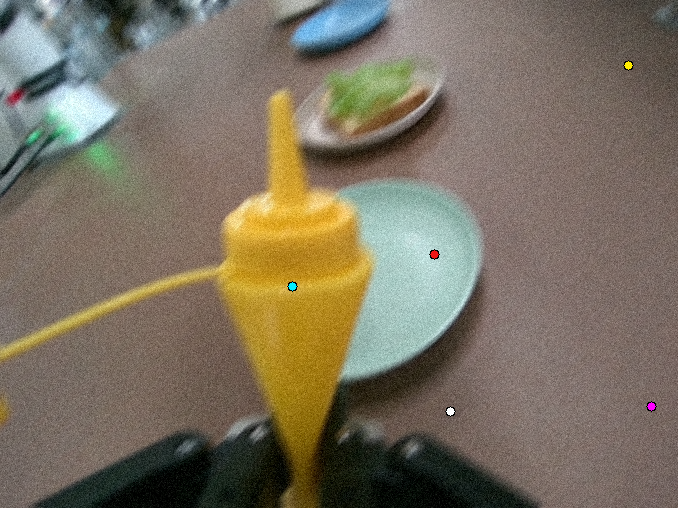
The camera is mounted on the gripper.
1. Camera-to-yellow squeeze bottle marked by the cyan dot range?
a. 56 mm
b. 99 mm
b. 99 mm
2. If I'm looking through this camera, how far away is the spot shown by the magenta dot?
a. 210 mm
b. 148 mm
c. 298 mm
a. 210 mm
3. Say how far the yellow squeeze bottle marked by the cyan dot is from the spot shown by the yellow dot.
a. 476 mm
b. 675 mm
a. 476 mm
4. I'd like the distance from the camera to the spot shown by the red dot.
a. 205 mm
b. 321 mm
b. 321 mm
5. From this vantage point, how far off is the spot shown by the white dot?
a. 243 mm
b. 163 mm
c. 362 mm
a. 243 mm
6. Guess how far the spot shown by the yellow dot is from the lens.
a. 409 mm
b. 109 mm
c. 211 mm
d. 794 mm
a. 409 mm
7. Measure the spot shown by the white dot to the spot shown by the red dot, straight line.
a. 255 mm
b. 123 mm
b. 123 mm
